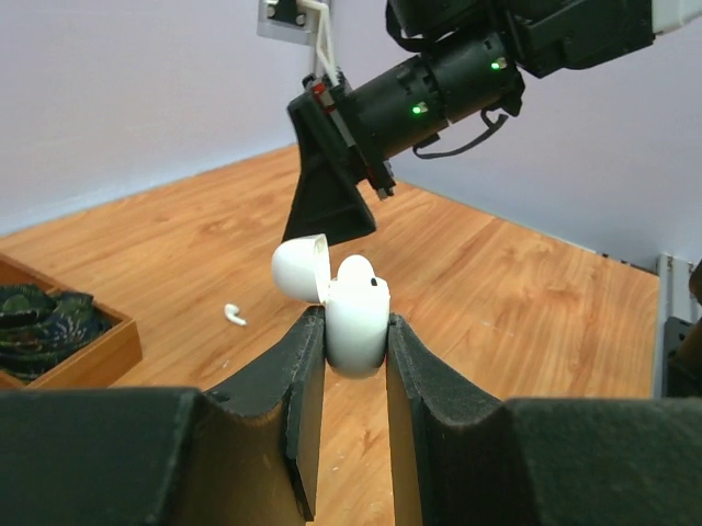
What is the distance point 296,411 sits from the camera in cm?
8.4

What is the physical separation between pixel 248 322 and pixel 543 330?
1.102 feet

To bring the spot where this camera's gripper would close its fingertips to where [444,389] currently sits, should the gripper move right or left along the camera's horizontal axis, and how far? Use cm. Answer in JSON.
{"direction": "right", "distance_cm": 1.7}

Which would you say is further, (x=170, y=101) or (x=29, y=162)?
(x=170, y=101)

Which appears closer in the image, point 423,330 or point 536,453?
point 536,453

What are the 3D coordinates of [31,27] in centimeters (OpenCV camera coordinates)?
(-37.3, -27.3, 48.4)

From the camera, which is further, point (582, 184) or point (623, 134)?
point (582, 184)

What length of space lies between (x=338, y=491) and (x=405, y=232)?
0.41 metres

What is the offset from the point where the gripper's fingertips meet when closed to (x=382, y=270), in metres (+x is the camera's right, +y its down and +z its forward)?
(0.033, -0.014, 0.412)

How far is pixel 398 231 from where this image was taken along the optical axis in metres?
0.66

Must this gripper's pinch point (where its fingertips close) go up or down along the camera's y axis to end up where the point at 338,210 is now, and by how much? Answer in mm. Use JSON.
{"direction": "up", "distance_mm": 58}

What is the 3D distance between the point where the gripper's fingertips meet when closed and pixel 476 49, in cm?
22.1

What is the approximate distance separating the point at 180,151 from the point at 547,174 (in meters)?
0.64

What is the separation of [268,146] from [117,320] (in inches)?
23.96

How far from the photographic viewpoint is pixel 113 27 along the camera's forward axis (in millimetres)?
554

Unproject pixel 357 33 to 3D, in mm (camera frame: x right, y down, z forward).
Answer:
(-2, -463, 843)

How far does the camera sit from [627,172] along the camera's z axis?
0.69m

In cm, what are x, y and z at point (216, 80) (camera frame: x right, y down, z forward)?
(-23.9, -31.5, 71.9)

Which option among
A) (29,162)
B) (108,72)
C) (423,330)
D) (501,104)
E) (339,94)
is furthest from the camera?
(108,72)

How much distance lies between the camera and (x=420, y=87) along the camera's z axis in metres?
0.29

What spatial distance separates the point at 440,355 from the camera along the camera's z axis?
1.458 feet

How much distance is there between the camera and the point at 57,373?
309mm

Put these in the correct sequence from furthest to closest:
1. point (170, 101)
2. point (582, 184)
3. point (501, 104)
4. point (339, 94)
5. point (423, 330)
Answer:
point (582, 184), point (170, 101), point (423, 330), point (501, 104), point (339, 94)

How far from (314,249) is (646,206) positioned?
2.466 feet

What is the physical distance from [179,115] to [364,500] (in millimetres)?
633

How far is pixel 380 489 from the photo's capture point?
1.043 ft

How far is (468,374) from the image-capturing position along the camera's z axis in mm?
427
